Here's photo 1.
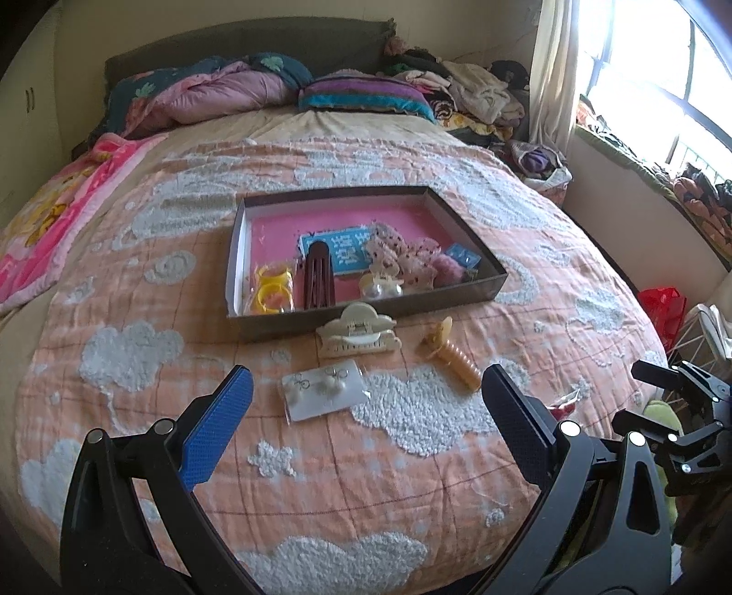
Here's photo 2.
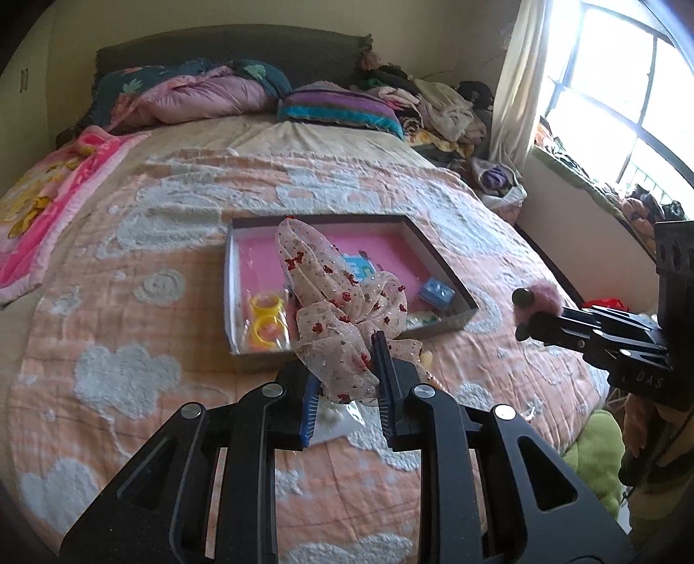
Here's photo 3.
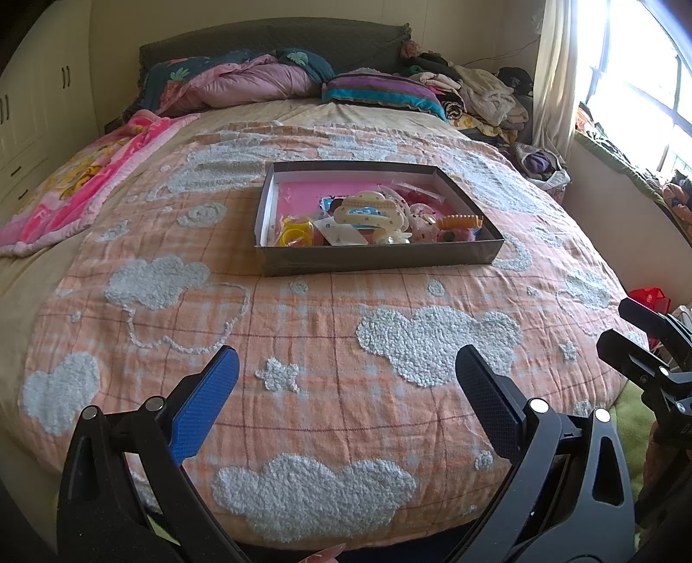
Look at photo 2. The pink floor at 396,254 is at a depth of 0.432 metres.
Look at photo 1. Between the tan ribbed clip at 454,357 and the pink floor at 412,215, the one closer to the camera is the tan ribbed clip.
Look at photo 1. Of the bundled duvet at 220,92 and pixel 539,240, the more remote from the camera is the bundled duvet at 220,92.
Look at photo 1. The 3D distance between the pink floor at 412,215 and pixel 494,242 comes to 0.139 metres.
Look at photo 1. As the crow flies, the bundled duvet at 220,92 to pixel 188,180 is 0.778 metres.
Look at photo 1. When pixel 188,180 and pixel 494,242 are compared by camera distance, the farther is pixel 188,180.
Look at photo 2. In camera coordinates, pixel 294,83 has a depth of 1.498 metres.
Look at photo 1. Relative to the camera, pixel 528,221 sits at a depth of 0.488 metres.
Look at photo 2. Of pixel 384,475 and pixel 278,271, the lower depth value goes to pixel 384,475.
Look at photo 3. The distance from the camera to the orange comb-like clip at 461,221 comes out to 0.312 metres.
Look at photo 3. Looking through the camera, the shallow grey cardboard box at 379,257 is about 0.280 metres away.
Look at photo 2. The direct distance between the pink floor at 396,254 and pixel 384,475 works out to 0.326 metres.
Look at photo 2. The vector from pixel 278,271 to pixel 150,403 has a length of 0.235 metres.
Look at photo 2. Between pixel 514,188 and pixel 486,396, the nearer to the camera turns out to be pixel 486,396.
